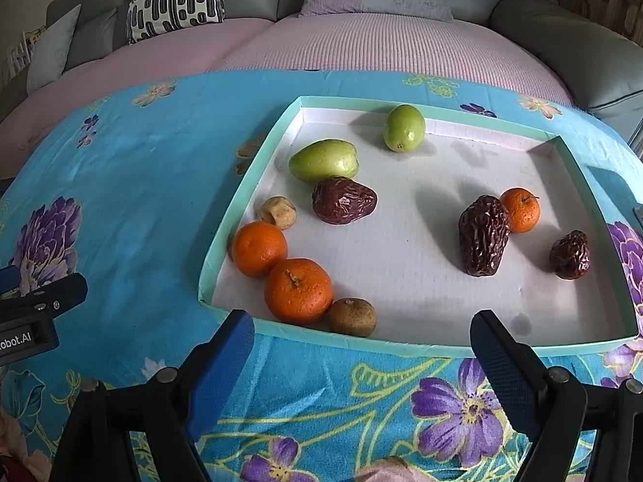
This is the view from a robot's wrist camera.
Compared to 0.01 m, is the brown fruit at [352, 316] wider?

yes

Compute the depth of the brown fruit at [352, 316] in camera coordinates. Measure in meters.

0.155

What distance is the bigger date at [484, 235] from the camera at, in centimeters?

18.6

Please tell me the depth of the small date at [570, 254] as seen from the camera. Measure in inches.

6.9

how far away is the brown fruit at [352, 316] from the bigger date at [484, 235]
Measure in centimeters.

10.2

